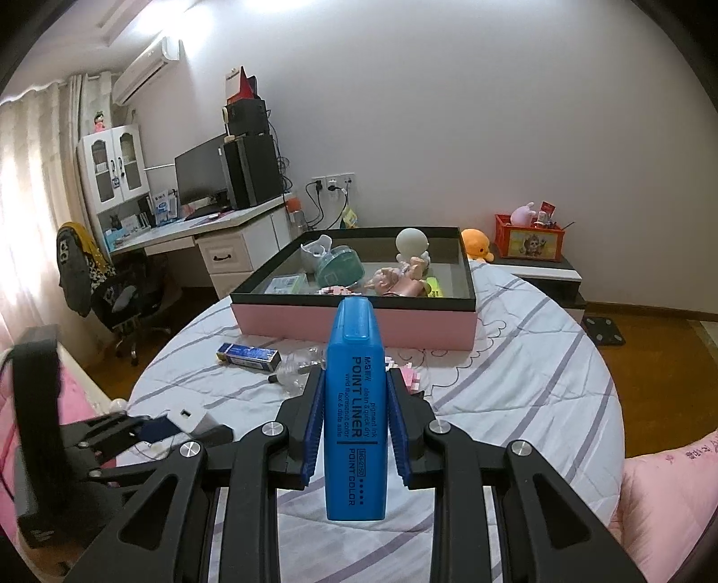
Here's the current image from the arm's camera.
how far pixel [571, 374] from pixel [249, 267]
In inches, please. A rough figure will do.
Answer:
47
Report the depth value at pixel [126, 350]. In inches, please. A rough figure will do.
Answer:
62
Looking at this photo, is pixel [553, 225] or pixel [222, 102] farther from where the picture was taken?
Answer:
pixel [222, 102]
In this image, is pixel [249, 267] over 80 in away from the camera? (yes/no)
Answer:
No
